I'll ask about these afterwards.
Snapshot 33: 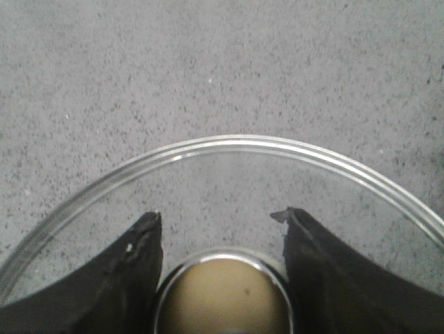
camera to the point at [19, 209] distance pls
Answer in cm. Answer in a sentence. The point at [19, 209] sits about 20.7 cm away.
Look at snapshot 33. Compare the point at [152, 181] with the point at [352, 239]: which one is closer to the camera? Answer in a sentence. The point at [352, 239] is in front.
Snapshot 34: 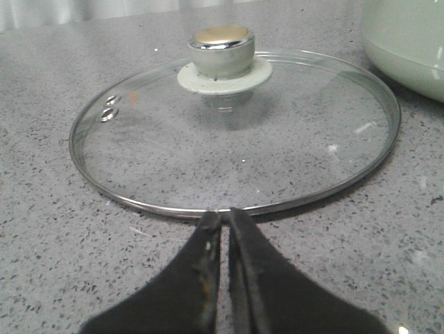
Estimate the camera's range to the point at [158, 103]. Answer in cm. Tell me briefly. About 30.6 cm.
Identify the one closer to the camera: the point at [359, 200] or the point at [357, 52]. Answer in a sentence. The point at [359, 200] is the nearer one.
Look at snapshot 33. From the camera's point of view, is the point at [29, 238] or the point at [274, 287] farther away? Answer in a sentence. The more distant is the point at [29, 238].
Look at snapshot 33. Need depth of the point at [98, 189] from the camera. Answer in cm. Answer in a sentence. It's roughly 21.3 cm from the lens.
